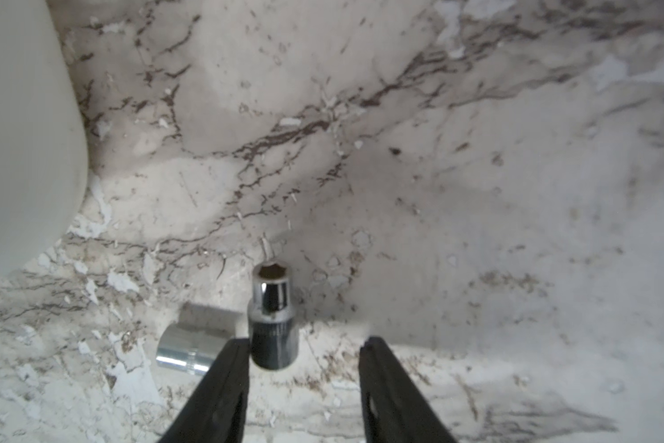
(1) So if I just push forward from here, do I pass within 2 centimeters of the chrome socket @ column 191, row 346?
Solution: Nope.
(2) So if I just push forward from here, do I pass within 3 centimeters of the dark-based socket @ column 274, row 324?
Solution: Yep.
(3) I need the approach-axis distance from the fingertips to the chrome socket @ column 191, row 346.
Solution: 0.3 inches.
